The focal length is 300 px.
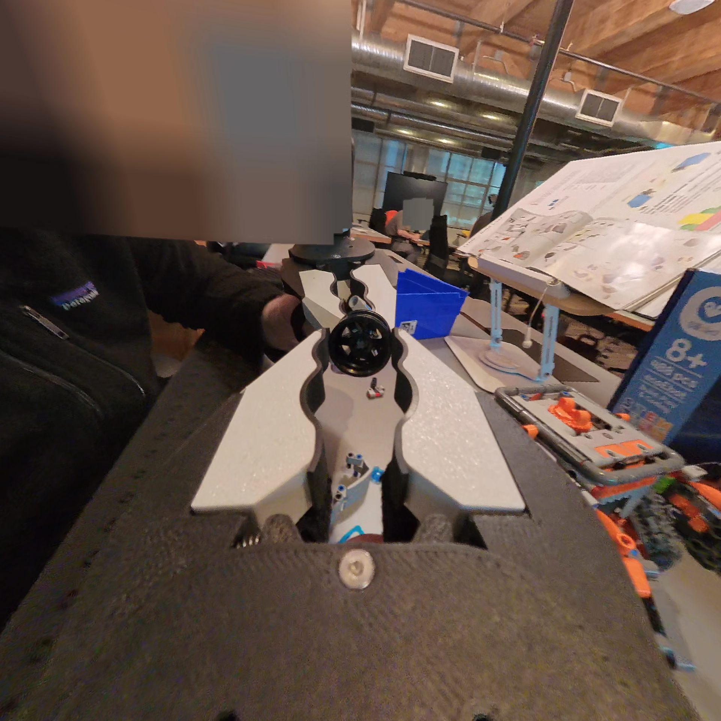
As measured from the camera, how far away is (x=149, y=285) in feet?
1.276

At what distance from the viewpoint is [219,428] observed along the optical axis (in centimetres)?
8.0

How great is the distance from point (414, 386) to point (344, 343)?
0.056 metres

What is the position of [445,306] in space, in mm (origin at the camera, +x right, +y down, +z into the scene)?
(170, -107, 607)

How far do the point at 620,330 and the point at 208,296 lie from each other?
2.079m

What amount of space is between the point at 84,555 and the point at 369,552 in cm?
23.1

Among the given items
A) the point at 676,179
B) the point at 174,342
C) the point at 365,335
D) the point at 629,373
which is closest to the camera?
the point at 365,335

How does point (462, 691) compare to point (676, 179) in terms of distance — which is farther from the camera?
point (676, 179)

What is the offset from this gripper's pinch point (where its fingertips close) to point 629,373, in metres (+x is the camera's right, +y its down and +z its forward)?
(0.289, 0.028, 0.173)

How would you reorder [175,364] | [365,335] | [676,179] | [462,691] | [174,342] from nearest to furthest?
[462,691]
[365,335]
[676,179]
[175,364]
[174,342]

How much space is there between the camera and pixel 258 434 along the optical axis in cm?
7.8

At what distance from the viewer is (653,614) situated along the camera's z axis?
13.7 centimetres

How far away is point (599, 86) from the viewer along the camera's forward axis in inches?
181.78

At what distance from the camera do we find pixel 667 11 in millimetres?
2922

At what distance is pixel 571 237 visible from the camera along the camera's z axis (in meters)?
0.450

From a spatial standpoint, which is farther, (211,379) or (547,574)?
(211,379)

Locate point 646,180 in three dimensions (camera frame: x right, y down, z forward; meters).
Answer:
(0.420, -0.264, 0.444)

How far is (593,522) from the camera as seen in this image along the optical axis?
60 mm

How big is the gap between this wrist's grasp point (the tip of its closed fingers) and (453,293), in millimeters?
492

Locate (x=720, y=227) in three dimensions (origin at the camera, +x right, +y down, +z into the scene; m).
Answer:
(0.388, -0.143, 0.326)

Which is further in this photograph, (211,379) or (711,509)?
(211,379)

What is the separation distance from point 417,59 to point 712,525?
204.03 inches

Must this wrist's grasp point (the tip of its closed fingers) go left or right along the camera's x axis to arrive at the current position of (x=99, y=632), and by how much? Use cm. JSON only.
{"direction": "left", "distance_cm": 4.0}

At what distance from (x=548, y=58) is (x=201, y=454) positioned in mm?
1443

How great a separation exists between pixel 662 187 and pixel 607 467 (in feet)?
1.516

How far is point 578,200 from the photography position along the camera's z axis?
51.6cm

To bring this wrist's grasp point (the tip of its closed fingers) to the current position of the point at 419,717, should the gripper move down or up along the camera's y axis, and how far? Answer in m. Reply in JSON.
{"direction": "down", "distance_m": 0.058}
